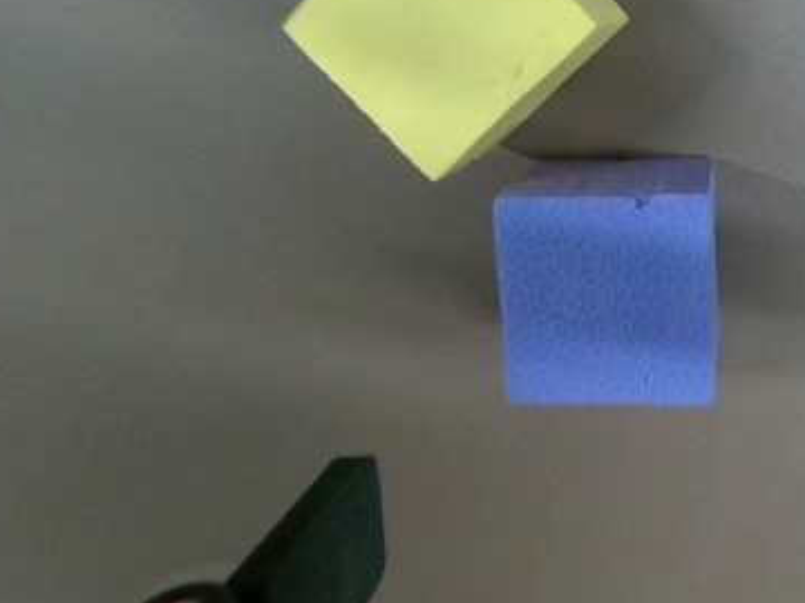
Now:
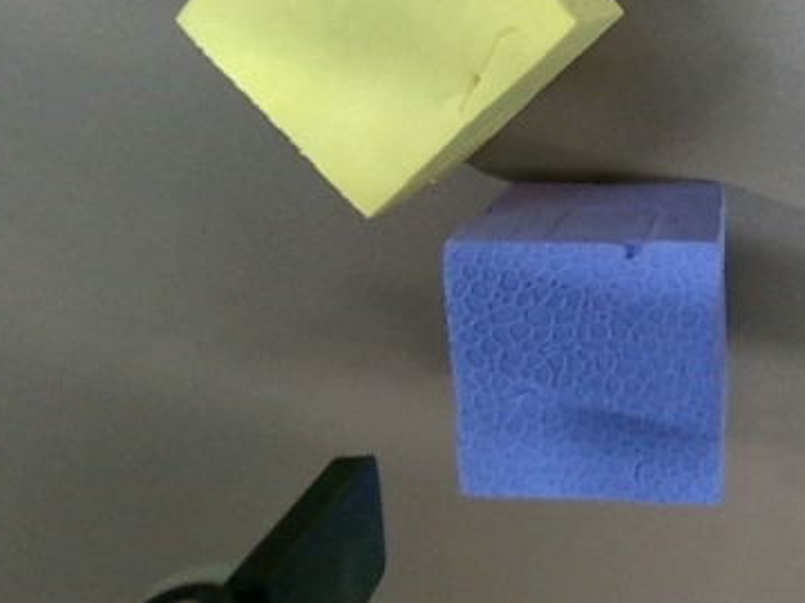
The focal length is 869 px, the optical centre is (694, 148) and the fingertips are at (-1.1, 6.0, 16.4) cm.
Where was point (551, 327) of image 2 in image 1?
[578, 264]
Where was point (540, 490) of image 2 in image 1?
[570, 396]
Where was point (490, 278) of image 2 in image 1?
[531, 226]
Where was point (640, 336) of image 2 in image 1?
[648, 269]
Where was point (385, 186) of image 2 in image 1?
[448, 155]
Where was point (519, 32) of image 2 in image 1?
[552, 33]
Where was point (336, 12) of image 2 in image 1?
[409, 20]
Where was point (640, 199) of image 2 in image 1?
[645, 169]
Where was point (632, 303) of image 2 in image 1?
[642, 243]
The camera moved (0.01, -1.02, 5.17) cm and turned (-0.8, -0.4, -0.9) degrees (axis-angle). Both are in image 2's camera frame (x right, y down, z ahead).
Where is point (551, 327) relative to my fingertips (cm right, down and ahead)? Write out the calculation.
In image 1: (578, 264)
Lens distortion: small
With the camera's turn undone = (578, 264) rotated by (0.8, 0.4, 0.9) degrees = (583, 250)
Shift in y = 250 - 327 = -77 px
Pixels from centre = 250 - 148 = 102 px
Depth = (focal length × move down - pixels from centre × move ahead) / shift = (869 × (-1.02) - 102 × 5.17) / (-77) = (-886.38 - 527.34) / (-77) = -1413.72 / (-77) = 18.4 cm
Right of the camera = (x - centre x) × depth / focal length = (551 - 694) × 18.4 / 869 = -3.0 cm
Down from the camera = (y - centre y) × depth / focal length = (327 - 148) × 18.4 / 869 = 3.8 cm
From the fingertips = (right, down, depth) - fingertips = (-3.0, 3.8, 18.4) - (-1.1, 6.0, 16.4) = (-1.9, -2.2, 2.0) cm
If I closed now, would that point be between the fingertips? no
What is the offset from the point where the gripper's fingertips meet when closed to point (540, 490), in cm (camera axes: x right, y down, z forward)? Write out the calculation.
In image 1: (570, 396)
Lens distortion: small
With the camera's turn undone = (570, 396) rotated by (0.8, 0.4, 0.9) degrees = (573, 381)
Shift in y = 381 - 490 = -109 px
Pixels from centre = 381 - 148 = 233 px
Depth = (focal length × move down - pixels from centre × move ahead) / shift = (869 × (-1.02) - 233 × 5.17) / (-109) = (-886.38 - 1204.61) / (-109) = -2090.99 / (-109) = 19.2 cm
Right of the camera = (x - centre x) × depth / focal length = (540 - 694) × 19.2 / 869 = -3.4 cm
Down from the camera = (y - centre y) × depth / focal length = (490 - 148) × 19.2 / 869 = 7.6 cm
From the fingertips = (right, down, depth) - fingertips = (-3.4, 7.6, 19.2) - (-1.1, 6.0, 16.4) = (-2.3, 1.6, 2.8) cm
If I closed now, would that point be between the fingertips? no
